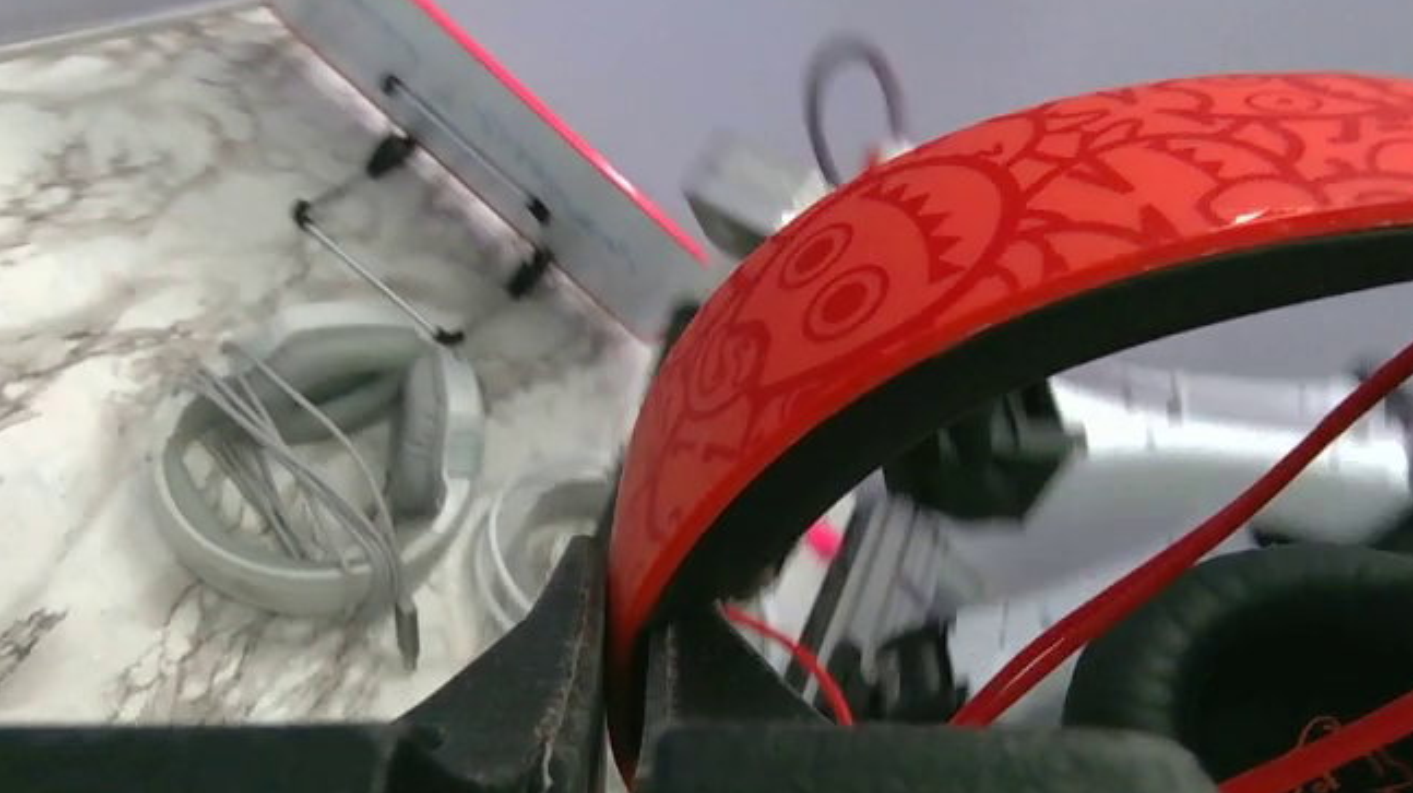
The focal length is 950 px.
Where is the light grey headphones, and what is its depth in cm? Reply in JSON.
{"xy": [339, 372], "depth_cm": 56.5}
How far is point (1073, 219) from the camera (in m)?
0.088
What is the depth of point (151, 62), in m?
0.718
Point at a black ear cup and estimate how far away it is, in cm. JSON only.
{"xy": [1298, 630], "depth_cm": 18.2}
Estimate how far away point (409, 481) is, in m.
0.573
